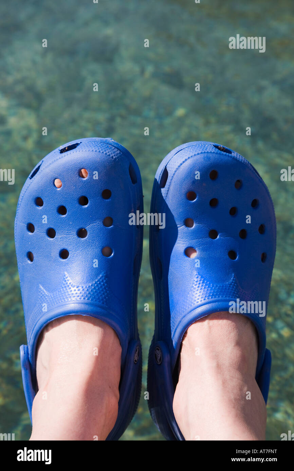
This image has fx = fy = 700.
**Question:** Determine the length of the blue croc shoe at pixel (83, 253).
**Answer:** 24.3 centimeters.

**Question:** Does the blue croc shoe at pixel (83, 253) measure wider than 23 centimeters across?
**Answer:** No.

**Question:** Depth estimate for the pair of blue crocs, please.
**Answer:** 57.1 centimeters.

